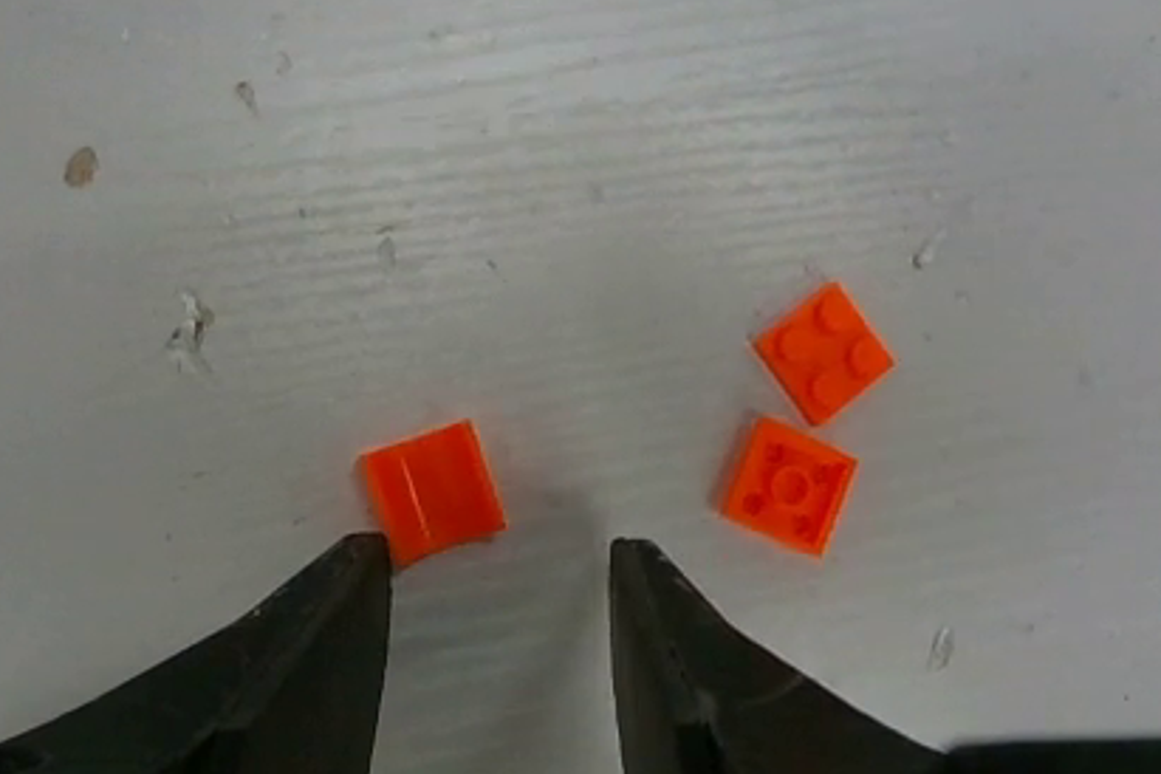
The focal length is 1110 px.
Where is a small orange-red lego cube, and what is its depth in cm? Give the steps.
Position in the image: (430, 490)
Edges: (377, 512), (486, 474)
Apparent span = sqrt((486 - 377)^2 + (512 - 474)^2) = 115 px
Actual span: about 1.6 cm
Distance from the camera = focal length * actual span / apparent span = 1110 * 1.6 / 115 = 15.4 cm
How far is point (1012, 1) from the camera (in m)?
0.177
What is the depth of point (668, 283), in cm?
16.5
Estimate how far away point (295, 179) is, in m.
0.155
